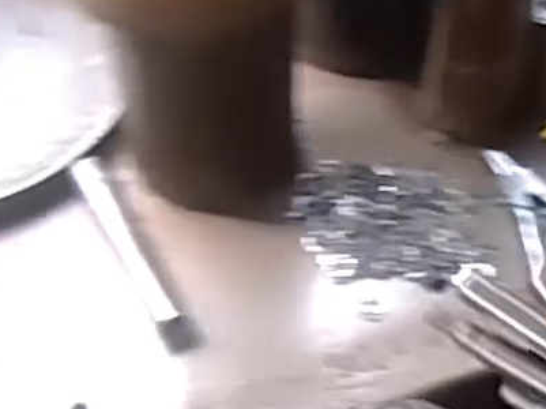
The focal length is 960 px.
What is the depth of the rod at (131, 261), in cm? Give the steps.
Edge pixels: (81, 159), (190, 350)
Actual size ≈ 13.5 cm
Apparent size = √((190 − 81)² + (350 − 159)²) = 220 px
Distance from the camera = focal length × actual size ÷ apparent size = 960 × 13.5 ÷ 220 = 58.9 cm
